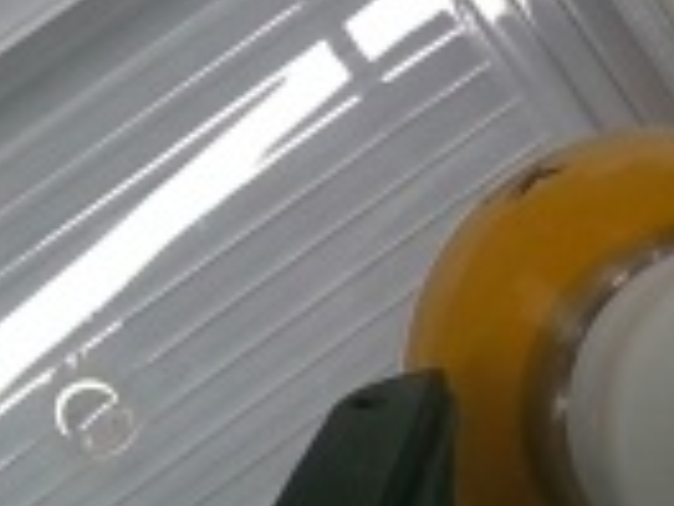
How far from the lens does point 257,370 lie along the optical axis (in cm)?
24.9

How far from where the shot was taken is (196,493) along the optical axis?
24.9 centimetres

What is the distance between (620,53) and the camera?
0.247 m

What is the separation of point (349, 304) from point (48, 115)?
0.242ft

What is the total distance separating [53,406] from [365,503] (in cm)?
18.4

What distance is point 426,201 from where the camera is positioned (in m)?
0.249

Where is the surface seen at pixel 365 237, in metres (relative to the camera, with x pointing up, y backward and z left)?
(0.003, -0.249, -0.007)

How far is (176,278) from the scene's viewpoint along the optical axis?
0.825 feet

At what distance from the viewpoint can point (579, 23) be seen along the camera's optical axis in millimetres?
248

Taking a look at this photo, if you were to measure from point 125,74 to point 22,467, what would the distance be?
8.7cm

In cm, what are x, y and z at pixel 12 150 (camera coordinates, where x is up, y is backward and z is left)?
(2.0, -25.5, 6.6)

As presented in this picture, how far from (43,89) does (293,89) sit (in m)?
0.052

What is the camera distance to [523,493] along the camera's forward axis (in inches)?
3.94

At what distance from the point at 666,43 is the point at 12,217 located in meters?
0.145

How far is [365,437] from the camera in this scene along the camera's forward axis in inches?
3.59

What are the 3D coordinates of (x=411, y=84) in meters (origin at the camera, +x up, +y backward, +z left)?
(0.037, -0.250, -0.017)

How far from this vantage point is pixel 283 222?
0.250 metres
